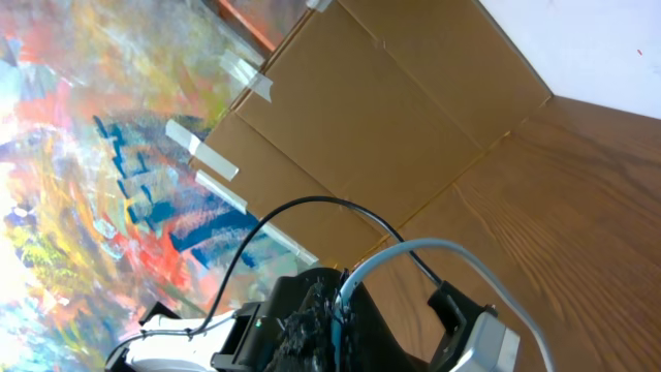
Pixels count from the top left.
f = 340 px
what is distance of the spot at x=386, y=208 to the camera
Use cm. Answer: 100.4cm
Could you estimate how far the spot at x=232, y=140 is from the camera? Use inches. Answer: 36.5in
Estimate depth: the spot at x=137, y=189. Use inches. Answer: 38.9in
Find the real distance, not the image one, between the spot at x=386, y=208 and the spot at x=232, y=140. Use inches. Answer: 19.1in
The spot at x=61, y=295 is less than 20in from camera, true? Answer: Nope
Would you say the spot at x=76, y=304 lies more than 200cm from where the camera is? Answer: Nope
